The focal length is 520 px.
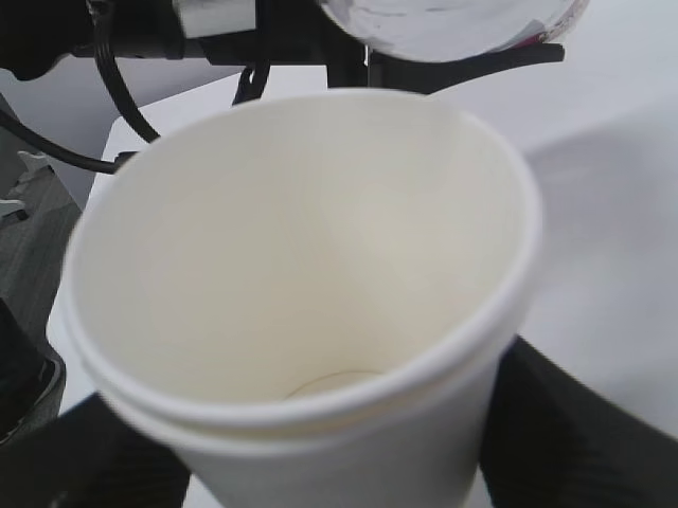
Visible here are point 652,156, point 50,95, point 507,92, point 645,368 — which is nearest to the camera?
point 645,368

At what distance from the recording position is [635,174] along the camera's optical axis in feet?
1.02

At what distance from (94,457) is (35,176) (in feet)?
8.18

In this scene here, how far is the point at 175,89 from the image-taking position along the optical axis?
742 mm

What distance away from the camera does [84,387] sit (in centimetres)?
29.7

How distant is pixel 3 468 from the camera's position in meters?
0.07

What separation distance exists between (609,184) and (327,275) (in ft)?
0.81

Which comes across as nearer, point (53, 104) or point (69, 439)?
point (69, 439)

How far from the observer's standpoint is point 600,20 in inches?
20.86

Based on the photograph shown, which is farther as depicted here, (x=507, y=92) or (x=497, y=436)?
(x=507, y=92)

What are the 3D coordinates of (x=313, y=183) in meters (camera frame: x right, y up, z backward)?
(-0.006, 0.011, -0.112)

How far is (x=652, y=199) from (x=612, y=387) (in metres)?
0.13

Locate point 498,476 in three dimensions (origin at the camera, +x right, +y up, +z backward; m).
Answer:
(0.029, -0.045, -0.096)

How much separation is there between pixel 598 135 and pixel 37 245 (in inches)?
70.94

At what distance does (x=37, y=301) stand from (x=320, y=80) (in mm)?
1233

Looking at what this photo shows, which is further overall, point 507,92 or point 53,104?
point 53,104

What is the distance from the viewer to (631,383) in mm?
204

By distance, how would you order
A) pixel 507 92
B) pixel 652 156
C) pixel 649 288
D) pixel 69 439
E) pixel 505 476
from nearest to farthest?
pixel 69 439 → pixel 505 476 → pixel 649 288 → pixel 652 156 → pixel 507 92

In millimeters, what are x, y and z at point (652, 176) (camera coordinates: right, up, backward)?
(181, 34, -305)

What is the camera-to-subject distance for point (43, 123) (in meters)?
0.75

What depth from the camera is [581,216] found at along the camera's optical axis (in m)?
0.29

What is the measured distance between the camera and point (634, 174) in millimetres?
310

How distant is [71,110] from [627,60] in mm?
679
